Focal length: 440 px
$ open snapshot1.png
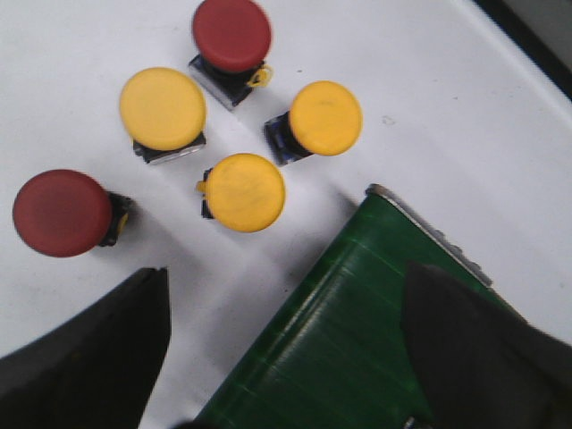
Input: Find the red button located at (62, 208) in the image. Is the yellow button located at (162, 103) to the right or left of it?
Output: right
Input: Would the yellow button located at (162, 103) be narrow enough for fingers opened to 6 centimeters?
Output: Yes
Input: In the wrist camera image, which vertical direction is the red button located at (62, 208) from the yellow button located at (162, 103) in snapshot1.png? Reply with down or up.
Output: down
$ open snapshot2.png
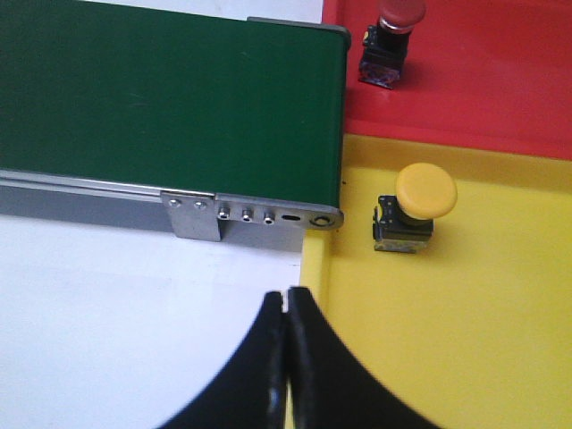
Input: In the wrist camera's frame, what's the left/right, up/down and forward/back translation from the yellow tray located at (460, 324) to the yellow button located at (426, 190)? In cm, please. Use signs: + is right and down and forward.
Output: (-3.6, -9.2, -4.0)
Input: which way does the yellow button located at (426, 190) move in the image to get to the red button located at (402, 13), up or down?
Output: up
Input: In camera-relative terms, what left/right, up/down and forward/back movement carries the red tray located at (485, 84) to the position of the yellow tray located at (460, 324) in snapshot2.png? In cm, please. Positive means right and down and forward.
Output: (-6.5, 19.4, -10.3)
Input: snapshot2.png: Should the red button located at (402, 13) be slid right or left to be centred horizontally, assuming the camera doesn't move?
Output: left
